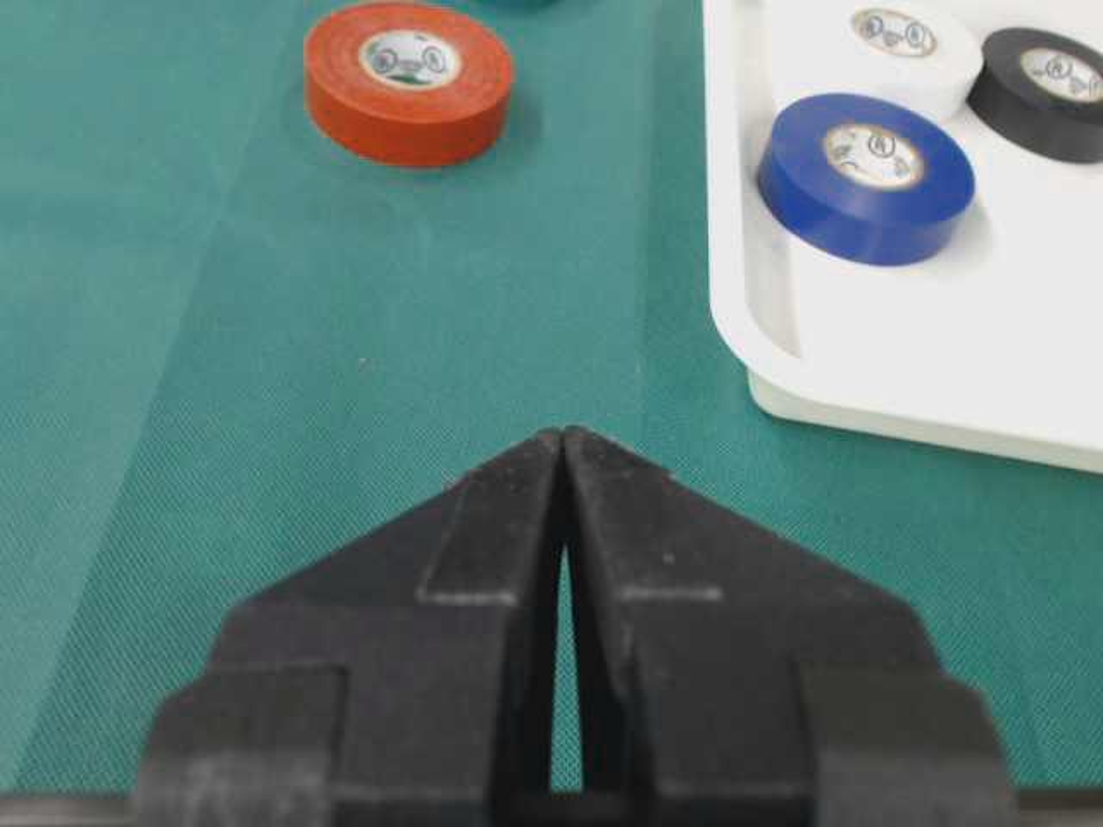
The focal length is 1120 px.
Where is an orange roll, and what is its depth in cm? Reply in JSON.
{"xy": [371, 104], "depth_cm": 37.5}
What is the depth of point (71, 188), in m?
0.356
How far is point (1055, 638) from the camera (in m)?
0.288
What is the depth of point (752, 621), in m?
0.093
